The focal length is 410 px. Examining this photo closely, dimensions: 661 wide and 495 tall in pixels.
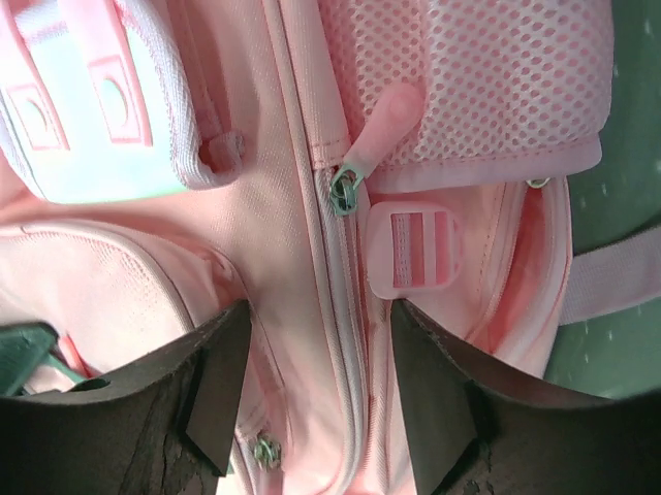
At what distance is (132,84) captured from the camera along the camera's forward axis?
0.117 metres

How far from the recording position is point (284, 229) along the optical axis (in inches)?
5.21

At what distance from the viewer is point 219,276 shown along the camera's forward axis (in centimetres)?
15.0

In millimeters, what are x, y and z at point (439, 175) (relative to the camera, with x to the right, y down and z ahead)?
(32, -22, 120)

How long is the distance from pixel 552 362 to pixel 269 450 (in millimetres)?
126

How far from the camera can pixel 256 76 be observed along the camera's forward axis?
0.377 feet

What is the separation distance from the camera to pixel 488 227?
0.137 metres

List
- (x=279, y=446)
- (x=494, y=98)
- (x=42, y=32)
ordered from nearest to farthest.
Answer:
(x=494, y=98), (x=42, y=32), (x=279, y=446)

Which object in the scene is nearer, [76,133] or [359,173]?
[359,173]

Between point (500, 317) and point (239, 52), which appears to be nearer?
point (239, 52)

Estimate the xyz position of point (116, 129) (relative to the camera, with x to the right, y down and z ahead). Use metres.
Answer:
(-0.070, -0.040, 0.130)

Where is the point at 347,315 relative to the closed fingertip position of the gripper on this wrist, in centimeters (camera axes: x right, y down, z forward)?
(1.0, 0.2, -1.1)

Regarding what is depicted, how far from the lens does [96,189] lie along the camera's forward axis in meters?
0.154

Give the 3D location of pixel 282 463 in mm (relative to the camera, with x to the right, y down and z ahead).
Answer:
(-22, 97, 183)

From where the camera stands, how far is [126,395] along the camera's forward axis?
0.064 m

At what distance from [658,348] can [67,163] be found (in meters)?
0.237

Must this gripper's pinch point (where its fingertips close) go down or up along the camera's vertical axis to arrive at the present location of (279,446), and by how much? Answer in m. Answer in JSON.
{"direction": "down", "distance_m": 0.065}

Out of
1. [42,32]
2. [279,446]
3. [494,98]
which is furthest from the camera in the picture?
[279,446]

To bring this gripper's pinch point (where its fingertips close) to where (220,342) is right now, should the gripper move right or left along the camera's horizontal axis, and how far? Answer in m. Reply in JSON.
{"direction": "left", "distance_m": 0.025}

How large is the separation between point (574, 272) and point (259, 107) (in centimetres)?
12.8

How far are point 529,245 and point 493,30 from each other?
0.070 metres

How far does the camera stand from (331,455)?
0.175 metres

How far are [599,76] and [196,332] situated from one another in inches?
4.82

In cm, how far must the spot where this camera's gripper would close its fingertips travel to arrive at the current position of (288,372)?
3.5

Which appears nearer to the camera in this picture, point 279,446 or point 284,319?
point 284,319

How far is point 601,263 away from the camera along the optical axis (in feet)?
0.480

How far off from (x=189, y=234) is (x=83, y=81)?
61mm
